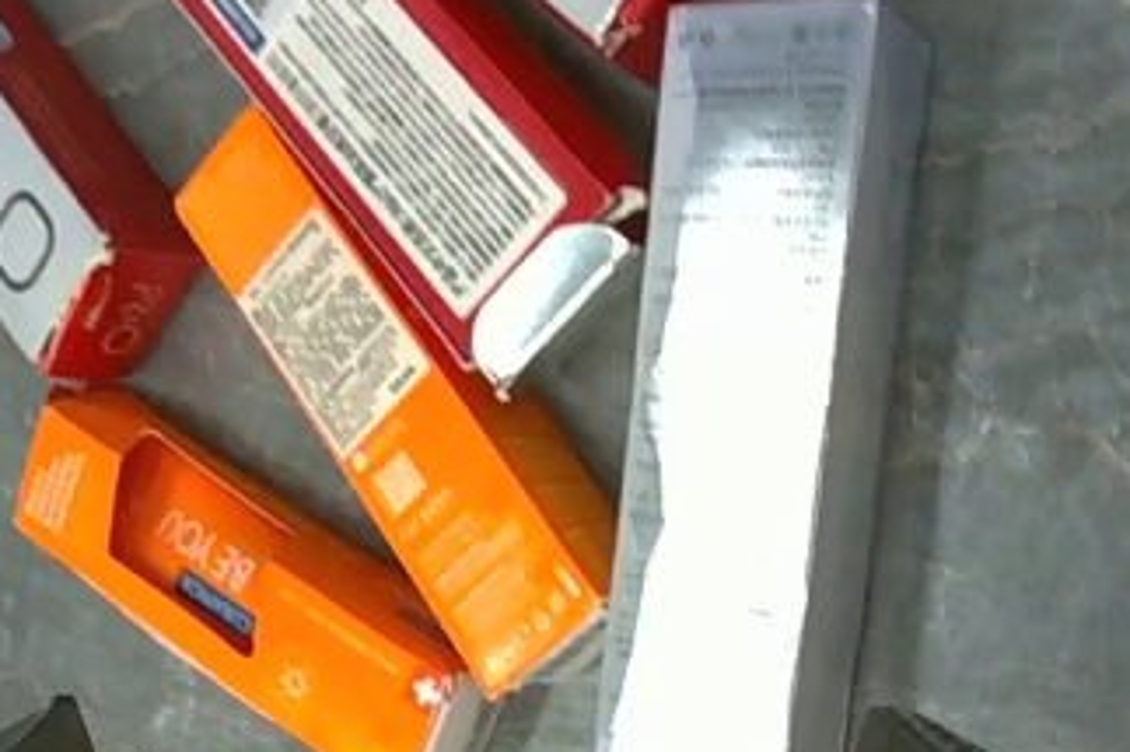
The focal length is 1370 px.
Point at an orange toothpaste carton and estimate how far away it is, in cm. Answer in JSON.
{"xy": [470, 477], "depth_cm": 31.2}
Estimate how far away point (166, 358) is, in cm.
40.7
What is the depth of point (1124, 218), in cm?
26.5
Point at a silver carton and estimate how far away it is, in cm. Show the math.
Pixel: (795, 92)
Opposite edges: (635, 406), (882, 435)
Size in the image = √((882 - 635)² + (435 - 406)²) = 249 px
Physical size ≈ 5.1 cm
Depth = focal length × physical size / size in the image = 1370 × 5.1 / 249 = 28.1 cm
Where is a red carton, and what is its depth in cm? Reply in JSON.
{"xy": [453, 145], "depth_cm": 30.4}
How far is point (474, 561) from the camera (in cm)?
31.3
